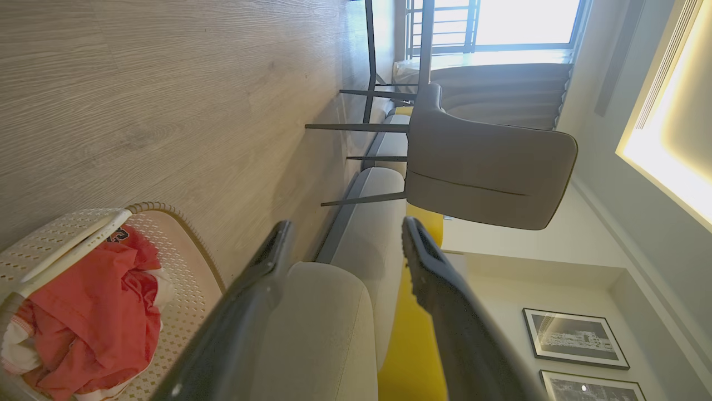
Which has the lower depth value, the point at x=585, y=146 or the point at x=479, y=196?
point at x=479, y=196
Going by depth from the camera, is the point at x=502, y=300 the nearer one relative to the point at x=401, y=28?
yes
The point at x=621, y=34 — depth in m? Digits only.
3.03
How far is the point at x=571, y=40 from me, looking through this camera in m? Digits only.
3.40
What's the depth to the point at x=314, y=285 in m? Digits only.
0.71
